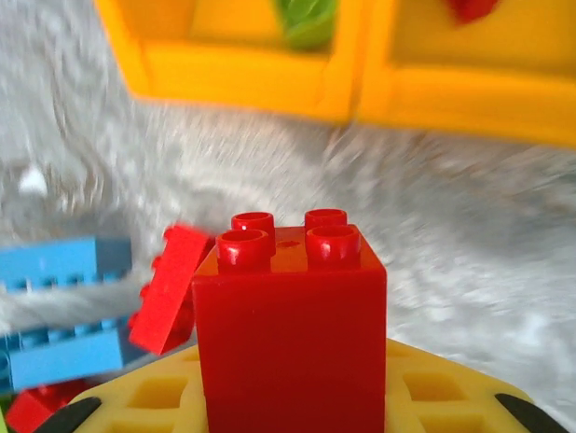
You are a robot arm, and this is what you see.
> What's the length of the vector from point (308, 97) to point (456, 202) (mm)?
94 mm
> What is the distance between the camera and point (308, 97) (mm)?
173 mm
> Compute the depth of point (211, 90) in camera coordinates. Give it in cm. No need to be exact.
18 cm
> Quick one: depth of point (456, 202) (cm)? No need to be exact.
19 cm
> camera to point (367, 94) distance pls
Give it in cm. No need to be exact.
16 cm
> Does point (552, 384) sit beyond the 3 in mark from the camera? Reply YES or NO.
YES
